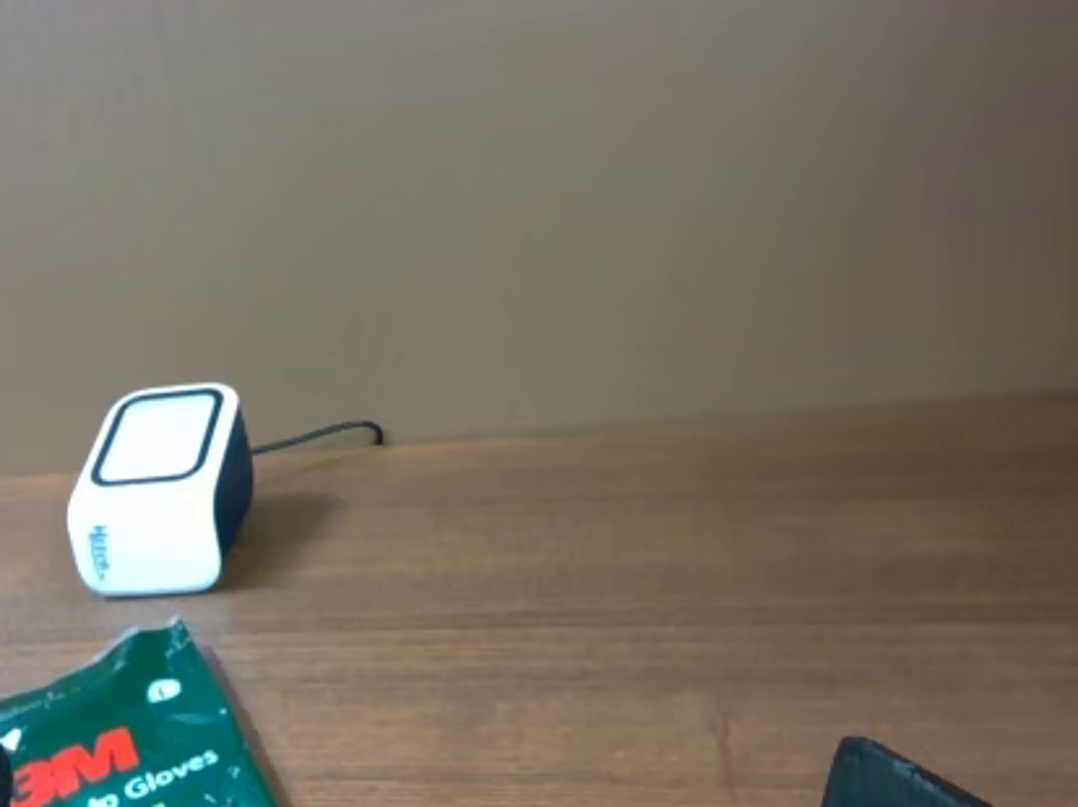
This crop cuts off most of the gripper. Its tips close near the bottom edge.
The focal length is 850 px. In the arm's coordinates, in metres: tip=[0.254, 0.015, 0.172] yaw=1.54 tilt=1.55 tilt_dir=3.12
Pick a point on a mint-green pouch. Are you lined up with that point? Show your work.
Mint-green pouch: at (139, 779)
Spot straight below the gripper: below the picture
Gap right in the picture ≈ -0.137 m
Gap up in the picture ≈ 0.179 m
Picture right, in the arm's axes = (cos(yaw), sin(yaw)) = (cos(1.54), sin(1.54)) = (0.031, 1.000)
Picture up, in the arm's axes = (-sin(yaw), cos(yaw)) = (-1.000, 0.031)
Move = gap right * picture right + gap up * picture up = -0.137 * (0.031, 1.000) + 0.179 * (-1.000, 0.031) = (-0.183, -0.131) m
Goal = tip + move = (0.254, 0.015) + (-0.183, -0.131) = (0.071, -0.116) m
Length of the move = sqrt((-0.183)^2 + (-0.131)^2) = 0.225 m
Lined up (within 0.02 m)? 0.225 >= 0.02, so no
